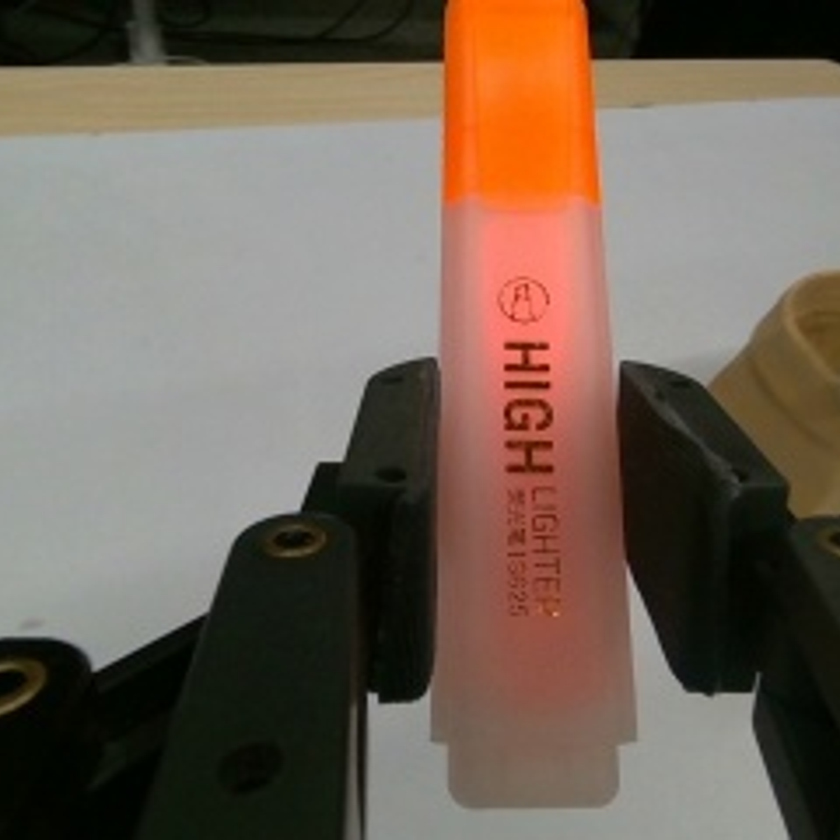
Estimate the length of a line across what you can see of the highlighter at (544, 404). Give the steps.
True size ≈ 2.2 cm
Opposite edges: (442, 404), (614, 404)
Apparent size = 614 - 442 = 172 px
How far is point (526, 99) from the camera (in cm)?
10.4
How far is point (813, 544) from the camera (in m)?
0.075
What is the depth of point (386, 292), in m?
0.320
